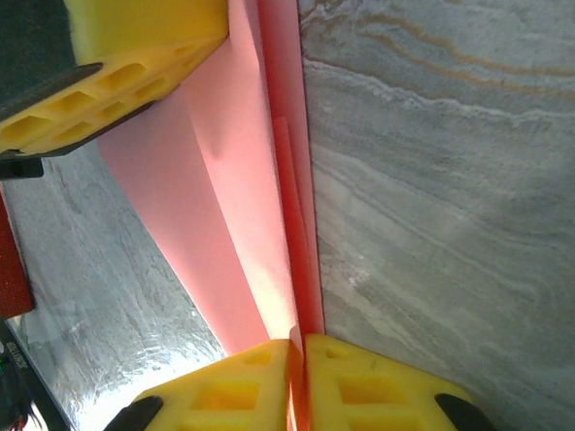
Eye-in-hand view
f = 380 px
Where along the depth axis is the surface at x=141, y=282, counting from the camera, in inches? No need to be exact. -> The camera is 6 inches from the surface at x=141, y=282.
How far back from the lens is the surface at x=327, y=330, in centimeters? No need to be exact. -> 9 centimeters.
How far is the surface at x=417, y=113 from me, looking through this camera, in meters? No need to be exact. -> Roughly 0.07 meters.
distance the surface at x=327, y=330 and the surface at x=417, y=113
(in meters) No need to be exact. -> Estimated: 0.05 meters.
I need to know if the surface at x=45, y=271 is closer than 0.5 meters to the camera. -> yes
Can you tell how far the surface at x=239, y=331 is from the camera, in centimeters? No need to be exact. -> Around 11 centimeters.
